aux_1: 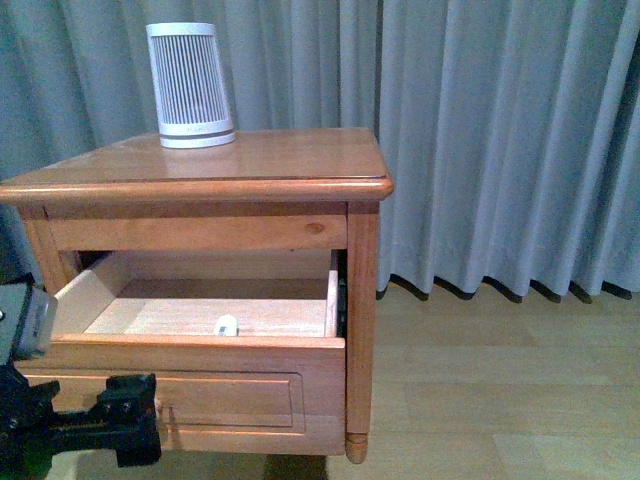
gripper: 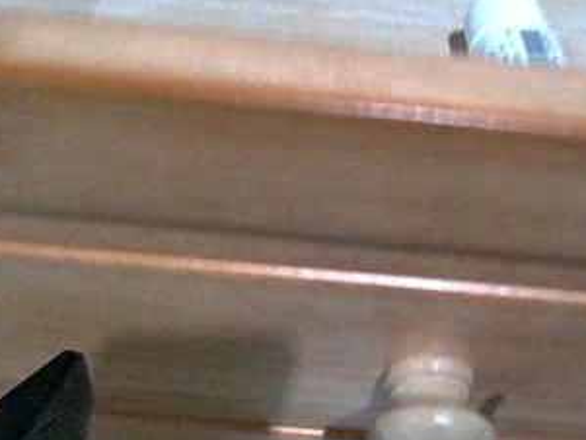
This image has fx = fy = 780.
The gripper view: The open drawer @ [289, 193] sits 11.9 cm from the camera.
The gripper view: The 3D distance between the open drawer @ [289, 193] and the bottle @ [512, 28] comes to 16.7 cm.
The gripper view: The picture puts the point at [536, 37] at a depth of 25.1 cm.
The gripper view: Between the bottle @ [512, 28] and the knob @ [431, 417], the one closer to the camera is the knob.
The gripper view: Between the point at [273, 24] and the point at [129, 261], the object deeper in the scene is the point at [273, 24].
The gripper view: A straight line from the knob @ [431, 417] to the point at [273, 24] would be 17.7 cm long.
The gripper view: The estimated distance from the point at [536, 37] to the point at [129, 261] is 17.1 cm.
